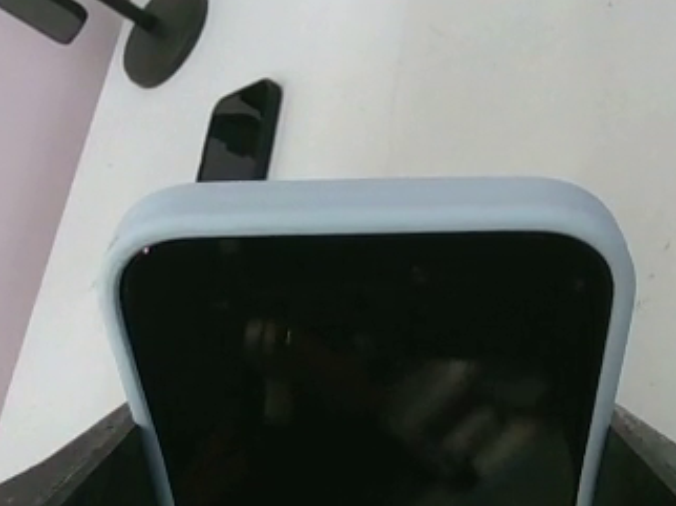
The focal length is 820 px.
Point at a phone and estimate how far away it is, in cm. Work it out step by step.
Pixel: (368, 366)
Endpoints: (152, 466), (597, 466)
Span in pixels = 597 - 152 = 445 px
True span ≈ 7.2 cm
Distance = focal length × true span / span in pixels = 820 × 7.2 / 445 = 13.3 cm
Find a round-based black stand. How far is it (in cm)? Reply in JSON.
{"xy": [162, 40], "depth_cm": 77.5}
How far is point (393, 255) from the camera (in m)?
0.109
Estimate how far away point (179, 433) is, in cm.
12.8
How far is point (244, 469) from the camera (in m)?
0.132
